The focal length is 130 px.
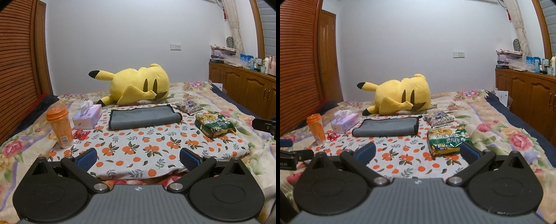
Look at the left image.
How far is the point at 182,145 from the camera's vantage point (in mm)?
390

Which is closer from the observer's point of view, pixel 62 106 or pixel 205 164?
pixel 205 164

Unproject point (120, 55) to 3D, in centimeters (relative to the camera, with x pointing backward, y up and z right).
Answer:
(-164.2, 90.8, -26.0)

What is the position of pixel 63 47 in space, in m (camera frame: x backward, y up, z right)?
(-1.458, 1.097, -1.148)

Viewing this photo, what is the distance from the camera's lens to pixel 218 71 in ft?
5.067

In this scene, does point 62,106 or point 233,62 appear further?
point 233,62

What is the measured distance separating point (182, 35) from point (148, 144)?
6.141 ft

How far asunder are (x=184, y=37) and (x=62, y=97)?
5.924ft

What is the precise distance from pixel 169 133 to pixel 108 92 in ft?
2.574

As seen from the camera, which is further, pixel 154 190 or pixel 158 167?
pixel 158 167

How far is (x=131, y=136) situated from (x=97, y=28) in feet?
5.780

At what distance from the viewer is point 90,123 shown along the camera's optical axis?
1.649 ft

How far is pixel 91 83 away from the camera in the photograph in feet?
5.833

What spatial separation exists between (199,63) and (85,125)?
1960 mm

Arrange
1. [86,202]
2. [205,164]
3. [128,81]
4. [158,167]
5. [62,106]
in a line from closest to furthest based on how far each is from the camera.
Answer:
[86,202] → [205,164] → [158,167] → [62,106] → [128,81]

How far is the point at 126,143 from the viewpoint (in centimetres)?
42.4

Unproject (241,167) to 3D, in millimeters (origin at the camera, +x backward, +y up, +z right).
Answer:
(-68, -35, 76)

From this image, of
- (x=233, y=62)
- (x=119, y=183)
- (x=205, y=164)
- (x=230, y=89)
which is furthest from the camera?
(x=230, y=89)

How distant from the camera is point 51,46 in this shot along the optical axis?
4.628ft

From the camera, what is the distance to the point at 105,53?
1.607m

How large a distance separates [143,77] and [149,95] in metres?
0.129

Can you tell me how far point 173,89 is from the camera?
1.034 metres

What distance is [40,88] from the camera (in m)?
0.784
